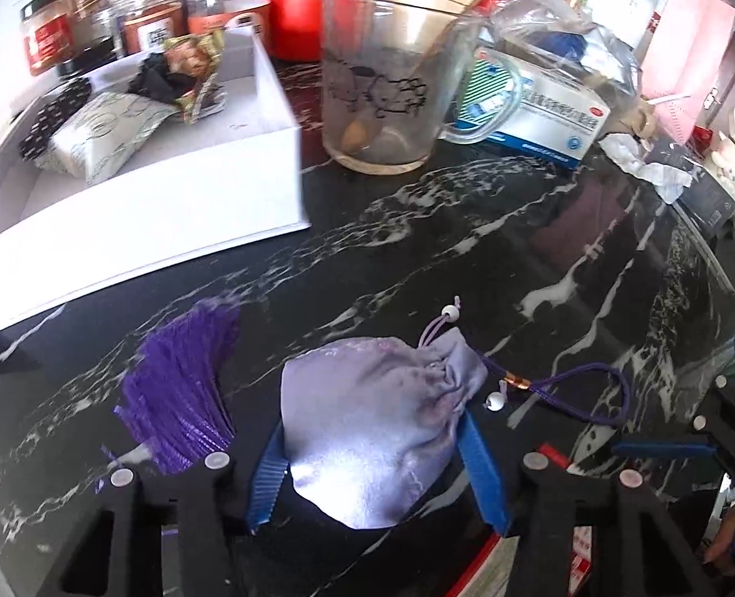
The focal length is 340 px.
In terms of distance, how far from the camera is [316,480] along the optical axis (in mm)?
93

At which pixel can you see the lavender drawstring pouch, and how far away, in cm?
(376,431), 9.2 cm

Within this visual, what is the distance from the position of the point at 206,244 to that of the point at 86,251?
0.064 metres

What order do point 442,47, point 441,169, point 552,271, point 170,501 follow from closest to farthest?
point 170,501, point 442,47, point 552,271, point 441,169

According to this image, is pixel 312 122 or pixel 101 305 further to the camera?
pixel 312 122

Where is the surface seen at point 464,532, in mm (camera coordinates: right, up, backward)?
(37, -91, -106)

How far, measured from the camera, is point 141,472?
0.333 ft

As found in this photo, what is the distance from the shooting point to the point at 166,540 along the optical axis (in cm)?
8.9

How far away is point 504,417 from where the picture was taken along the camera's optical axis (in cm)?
13.3

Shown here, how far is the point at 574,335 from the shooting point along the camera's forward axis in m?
0.160

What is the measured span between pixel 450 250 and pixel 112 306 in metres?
0.180

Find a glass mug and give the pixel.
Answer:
[382,87]

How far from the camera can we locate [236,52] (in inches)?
9.25

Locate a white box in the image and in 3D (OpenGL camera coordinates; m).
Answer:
(161,205), at (-0.088, 0.039, -0.122)

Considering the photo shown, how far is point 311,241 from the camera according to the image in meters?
0.170

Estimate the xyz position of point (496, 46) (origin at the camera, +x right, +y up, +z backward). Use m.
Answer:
(0.139, 0.278, -0.280)

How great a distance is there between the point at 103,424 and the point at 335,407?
108mm

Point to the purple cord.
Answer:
(592, 387)

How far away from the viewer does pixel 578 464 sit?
0.402 feet

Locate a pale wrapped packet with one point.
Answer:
(100, 138)

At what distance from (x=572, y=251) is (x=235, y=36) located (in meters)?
0.326

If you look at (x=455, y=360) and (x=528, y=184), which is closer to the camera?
(x=455, y=360)
